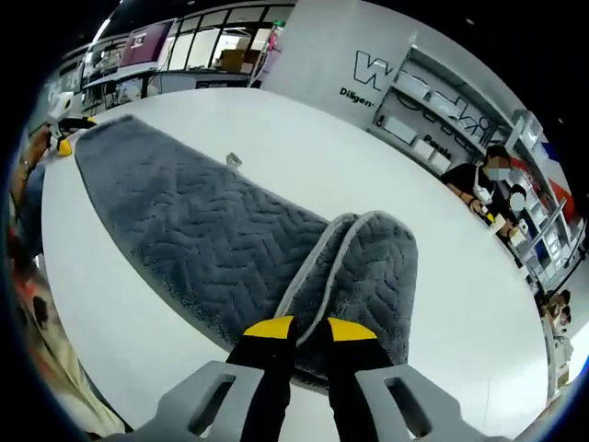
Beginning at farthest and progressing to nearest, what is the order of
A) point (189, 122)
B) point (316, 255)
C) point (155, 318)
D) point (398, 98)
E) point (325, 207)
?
1. point (398, 98)
2. point (189, 122)
3. point (325, 207)
4. point (316, 255)
5. point (155, 318)

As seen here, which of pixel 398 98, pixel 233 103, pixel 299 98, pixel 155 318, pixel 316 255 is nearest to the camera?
pixel 155 318

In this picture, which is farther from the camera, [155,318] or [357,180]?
[357,180]

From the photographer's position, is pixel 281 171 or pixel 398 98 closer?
pixel 281 171

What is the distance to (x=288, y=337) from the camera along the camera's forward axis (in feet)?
0.274

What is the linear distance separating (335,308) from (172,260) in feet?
0.441

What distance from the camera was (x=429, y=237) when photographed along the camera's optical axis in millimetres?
325

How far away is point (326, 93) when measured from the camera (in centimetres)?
213.2

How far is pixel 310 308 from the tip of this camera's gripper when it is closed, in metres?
0.010

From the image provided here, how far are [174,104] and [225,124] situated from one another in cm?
27.6

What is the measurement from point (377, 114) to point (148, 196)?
8.484ft

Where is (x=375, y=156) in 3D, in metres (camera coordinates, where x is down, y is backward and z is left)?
(-0.240, -0.580, -0.230)

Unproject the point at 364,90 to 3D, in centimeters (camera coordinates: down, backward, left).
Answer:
(-178.3, -196.0, -77.0)

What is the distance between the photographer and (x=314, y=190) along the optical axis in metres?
0.286

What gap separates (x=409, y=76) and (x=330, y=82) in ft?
3.382

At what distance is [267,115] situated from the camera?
51.3cm

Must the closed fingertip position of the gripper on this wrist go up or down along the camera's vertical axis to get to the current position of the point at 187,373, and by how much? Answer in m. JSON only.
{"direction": "down", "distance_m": 0.040}

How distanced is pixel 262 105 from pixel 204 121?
34.0cm

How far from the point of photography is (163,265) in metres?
0.124

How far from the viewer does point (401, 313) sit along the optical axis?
135 millimetres

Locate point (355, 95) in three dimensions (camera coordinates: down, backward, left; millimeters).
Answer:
(-1744, -2042, -659)

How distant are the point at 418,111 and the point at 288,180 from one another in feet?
8.364

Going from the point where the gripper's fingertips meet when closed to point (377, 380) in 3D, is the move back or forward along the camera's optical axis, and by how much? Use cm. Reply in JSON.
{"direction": "back", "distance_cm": 7.9}

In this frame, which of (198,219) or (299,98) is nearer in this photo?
(198,219)

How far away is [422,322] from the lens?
17.8cm

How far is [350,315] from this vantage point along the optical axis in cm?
13.1

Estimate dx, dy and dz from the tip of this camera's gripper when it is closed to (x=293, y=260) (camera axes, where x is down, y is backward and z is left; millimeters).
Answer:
(-27, -49, 22)
